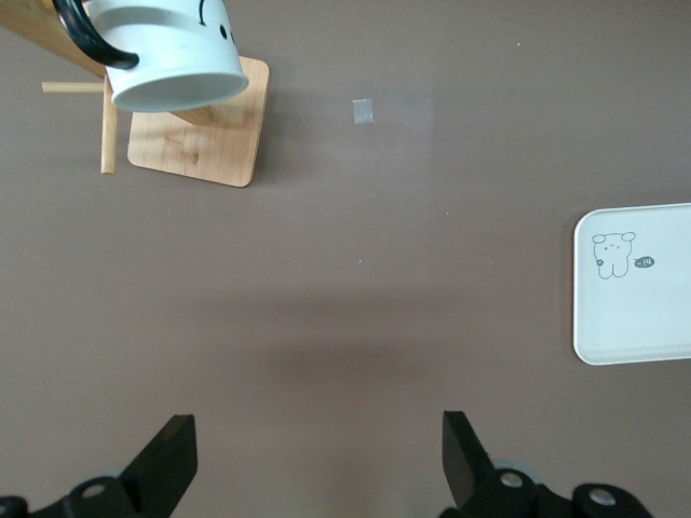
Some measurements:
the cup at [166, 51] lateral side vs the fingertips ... Left
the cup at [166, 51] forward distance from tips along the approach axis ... 10.9 cm
